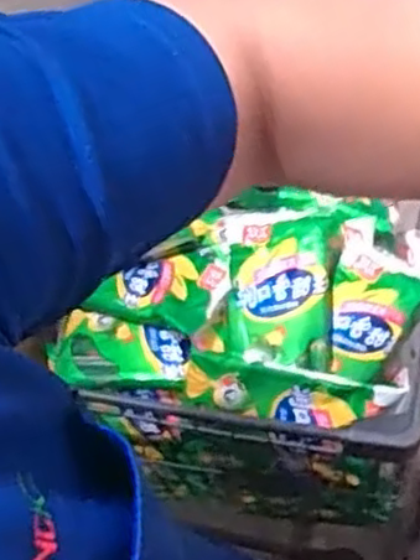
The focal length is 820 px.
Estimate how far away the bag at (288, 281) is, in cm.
81.3
